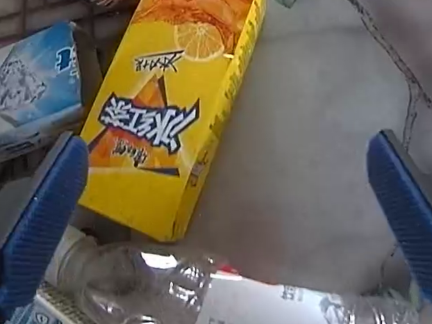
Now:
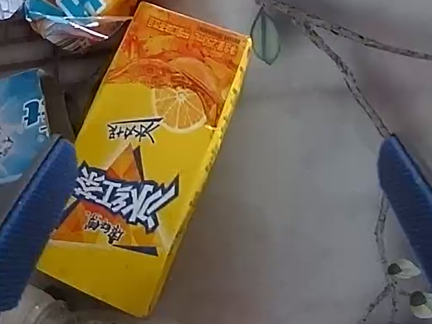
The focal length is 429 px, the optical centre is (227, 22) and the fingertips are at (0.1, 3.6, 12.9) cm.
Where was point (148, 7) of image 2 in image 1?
out of view
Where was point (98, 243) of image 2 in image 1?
[125, 166]
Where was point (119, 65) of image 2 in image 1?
[144, 7]
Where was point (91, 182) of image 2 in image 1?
[119, 111]
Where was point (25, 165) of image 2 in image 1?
[55, 106]
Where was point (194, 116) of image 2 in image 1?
[213, 46]
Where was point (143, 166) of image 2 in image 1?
[166, 93]
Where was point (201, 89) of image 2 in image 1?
[220, 22]
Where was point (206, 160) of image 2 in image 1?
[225, 86]
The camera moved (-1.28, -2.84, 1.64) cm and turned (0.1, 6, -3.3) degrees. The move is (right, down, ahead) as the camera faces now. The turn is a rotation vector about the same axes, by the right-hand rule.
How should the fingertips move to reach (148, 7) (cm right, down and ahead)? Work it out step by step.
In image 1: out of view, so can't triangulate
Estimated depth: about 19.3 cm
Right of the camera = (x - centre x) * depth / focal length = (148 - 227) * 19.3 / 429 = -3.6 cm
Down from the camera = (y - centre y) * depth / focal length = (7 - 22) * 19.3 / 429 = -0.7 cm
From the fingertips = (right, down, depth) - fingertips = (-3.6, -0.7, 19.3) - (0.1, 3.6, 12.9) = (-3.7, -4.3, 6.4) cm
Between the fingers? no
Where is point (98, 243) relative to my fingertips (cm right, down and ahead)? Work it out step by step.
In image 1: (125, 166)
Lens distortion: too large to triangulate
Estimated depth: about 14.7 cm
Right of the camera: about -5.1 cm
Down from the camera: about 8.7 cm
From the fingertips = (right, down, depth) - fingertips = (-5.1, 8.7, 14.7) - (0.1, 3.6, 12.9) = (-5.2, 5.1, 1.8) cm
Between the fingers? no
